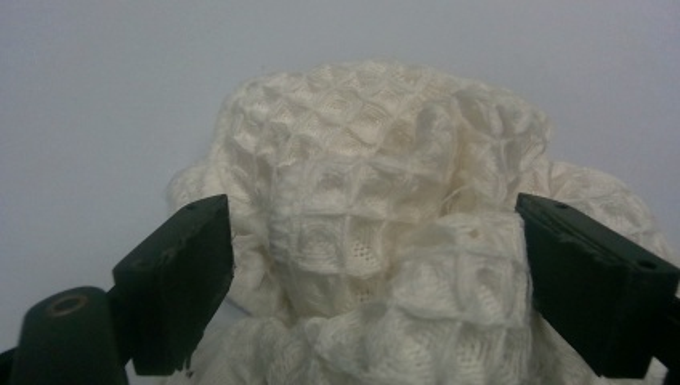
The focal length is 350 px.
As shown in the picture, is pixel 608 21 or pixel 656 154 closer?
pixel 656 154

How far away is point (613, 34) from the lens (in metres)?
0.198

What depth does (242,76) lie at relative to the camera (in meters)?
0.174

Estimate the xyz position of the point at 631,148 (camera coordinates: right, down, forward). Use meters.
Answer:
(0.135, -0.020, 0.160)

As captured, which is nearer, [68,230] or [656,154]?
[68,230]

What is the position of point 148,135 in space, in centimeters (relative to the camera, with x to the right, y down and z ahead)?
(-8.5, -2.5, 15.5)

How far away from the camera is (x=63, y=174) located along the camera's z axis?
0.144 meters

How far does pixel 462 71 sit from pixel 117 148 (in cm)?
16.9

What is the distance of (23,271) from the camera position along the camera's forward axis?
12.4cm

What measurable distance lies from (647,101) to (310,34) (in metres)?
0.176

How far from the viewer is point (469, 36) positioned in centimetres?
19.3

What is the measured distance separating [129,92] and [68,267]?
86 millimetres

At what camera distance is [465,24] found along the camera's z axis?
197 millimetres

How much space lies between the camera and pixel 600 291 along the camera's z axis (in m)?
0.064

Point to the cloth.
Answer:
(377, 183)

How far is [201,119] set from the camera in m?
0.160

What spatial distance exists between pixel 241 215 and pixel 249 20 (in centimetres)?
13.4

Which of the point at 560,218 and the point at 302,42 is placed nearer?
the point at 560,218
